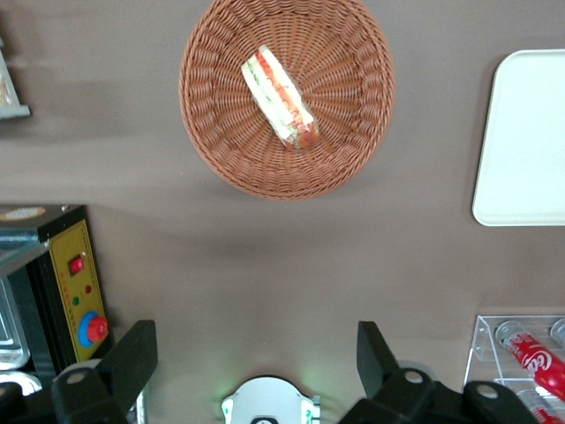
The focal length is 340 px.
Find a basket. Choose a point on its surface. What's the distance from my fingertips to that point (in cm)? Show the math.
Where the fingertips would meet: at (259, 326), depth ≈ 16.3 cm
Basket: at (328, 43), depth ≈ 48.1 cm
Ahead = object depth - fingertip depth = 48.1 - 16.3 = 31.8 cm
Right of the fingertips ≈ 7.4 cm
Down from the fingertips ≈ -29.6 cm
Distance = sqrt(ahead^2 + right^2 + down^2) = sqrt(31.8^2 + 7.4^2 + (-29.6)^2) = 44.1 cm
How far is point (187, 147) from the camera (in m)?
0.54
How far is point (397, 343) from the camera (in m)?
0.66
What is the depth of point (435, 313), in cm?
63.7
